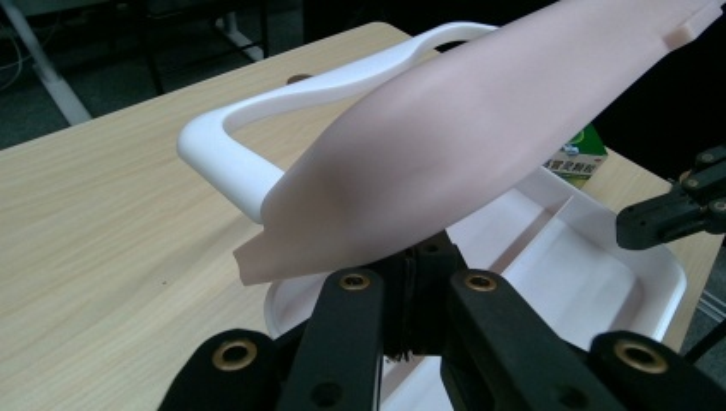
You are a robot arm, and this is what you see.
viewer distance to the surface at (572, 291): 24.0cm
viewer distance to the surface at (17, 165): 37.8cm
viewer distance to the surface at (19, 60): 142.1cm
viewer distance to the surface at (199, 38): 175.7cm
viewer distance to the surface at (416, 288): 8.3cm
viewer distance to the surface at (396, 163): 7.3cm
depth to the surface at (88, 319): 29.0cm
